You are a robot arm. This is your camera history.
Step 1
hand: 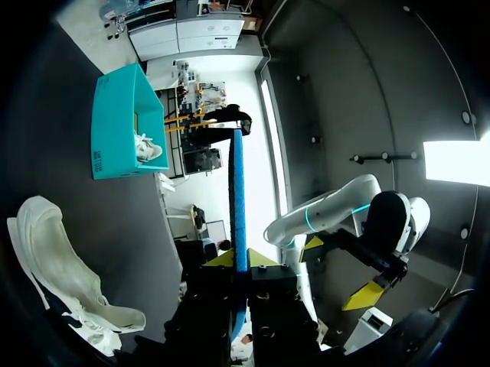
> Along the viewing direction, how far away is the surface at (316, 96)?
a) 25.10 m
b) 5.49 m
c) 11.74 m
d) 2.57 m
d) 2.57 m
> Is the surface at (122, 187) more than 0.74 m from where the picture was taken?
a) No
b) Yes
a) No
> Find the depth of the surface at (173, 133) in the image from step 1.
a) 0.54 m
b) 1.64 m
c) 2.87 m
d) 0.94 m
c) 2.87 m
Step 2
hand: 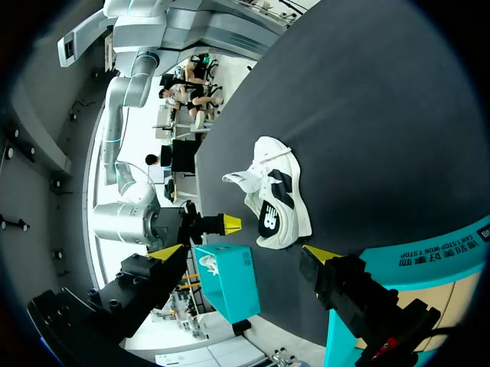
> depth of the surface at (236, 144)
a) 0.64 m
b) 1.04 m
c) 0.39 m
a) 0.64 m
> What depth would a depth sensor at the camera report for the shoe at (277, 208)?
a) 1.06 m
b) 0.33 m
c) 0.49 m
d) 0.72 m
b) 0.33 m
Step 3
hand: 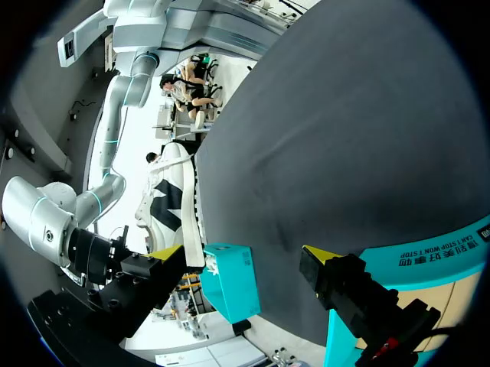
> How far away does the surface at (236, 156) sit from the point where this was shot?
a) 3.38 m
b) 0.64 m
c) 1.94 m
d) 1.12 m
b) 0.64 m
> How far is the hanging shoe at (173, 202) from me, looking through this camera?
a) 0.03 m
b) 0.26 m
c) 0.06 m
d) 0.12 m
b) 0.26 m
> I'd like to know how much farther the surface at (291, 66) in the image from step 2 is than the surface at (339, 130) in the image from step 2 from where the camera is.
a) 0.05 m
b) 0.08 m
b) 0.08 m
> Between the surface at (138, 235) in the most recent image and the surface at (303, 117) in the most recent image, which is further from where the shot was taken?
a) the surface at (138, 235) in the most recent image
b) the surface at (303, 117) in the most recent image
a) the surface at (138, 235) in the most recent image
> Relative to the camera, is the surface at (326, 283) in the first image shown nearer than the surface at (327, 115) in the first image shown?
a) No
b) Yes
a) No
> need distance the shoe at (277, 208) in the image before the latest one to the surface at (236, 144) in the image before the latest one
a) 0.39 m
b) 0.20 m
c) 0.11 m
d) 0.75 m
a) 0.39 m
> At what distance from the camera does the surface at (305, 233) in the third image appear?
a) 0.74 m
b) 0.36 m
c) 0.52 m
b) 0.36 m
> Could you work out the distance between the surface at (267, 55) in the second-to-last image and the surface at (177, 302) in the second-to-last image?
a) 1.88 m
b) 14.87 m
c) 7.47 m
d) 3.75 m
d) 3.75 m
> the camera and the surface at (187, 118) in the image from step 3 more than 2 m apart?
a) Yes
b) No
a) Yes
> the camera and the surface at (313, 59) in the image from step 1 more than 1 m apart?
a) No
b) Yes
b) Yes
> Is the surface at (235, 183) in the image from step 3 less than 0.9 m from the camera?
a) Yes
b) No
a) Yes
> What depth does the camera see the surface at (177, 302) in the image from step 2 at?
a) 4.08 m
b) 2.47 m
b) 2.47 m
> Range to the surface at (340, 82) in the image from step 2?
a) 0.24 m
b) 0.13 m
a) 0.24 m
